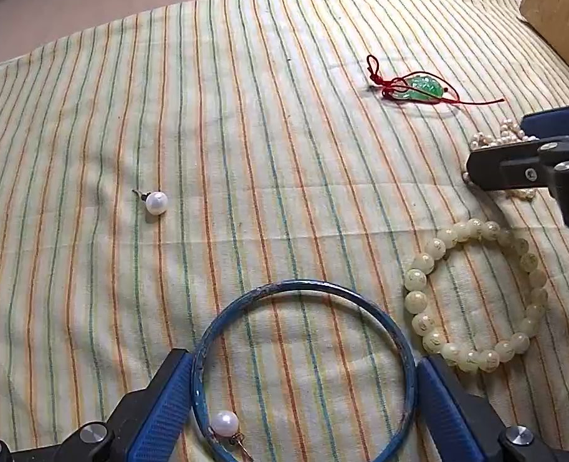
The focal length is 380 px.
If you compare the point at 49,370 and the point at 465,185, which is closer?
the point at 49,370

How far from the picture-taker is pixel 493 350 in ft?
0.367

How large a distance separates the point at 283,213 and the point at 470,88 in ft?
0.435

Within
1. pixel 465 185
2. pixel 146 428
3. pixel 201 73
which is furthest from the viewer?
pixel 201 73

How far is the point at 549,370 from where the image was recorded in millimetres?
111

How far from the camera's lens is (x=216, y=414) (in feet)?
0.344

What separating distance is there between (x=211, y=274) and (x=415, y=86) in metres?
0.135

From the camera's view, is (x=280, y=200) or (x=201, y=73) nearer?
(x=280, y=200)

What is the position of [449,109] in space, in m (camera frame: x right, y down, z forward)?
(0.081, -0.062, 0.172)

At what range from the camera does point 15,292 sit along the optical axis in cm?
11.9

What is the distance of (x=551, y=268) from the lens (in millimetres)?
130

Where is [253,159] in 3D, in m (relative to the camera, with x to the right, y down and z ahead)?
(-0.012, -0.029, 0.151)

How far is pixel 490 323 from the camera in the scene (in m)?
0.120

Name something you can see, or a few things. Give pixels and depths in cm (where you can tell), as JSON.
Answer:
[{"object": "striped cloth", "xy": [53, 177], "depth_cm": 14.5}, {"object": "blue bangle", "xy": [305, 389]}]

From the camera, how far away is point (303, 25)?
0.666 feet

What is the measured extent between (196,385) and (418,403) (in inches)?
2.74

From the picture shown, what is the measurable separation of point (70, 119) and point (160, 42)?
2.73 inches

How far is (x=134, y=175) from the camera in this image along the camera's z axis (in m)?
0.146
